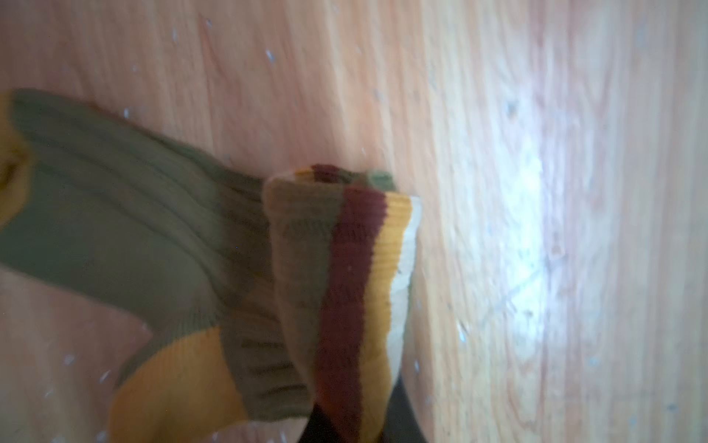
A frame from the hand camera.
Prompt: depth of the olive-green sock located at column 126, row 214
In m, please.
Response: 0.116

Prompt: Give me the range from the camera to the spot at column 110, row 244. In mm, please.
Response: 120

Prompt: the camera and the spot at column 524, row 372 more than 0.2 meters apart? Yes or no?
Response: No

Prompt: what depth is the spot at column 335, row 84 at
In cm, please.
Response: 9.2

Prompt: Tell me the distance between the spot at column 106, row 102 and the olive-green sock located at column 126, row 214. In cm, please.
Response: 4.8

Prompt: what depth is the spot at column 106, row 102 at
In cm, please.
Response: 11.2

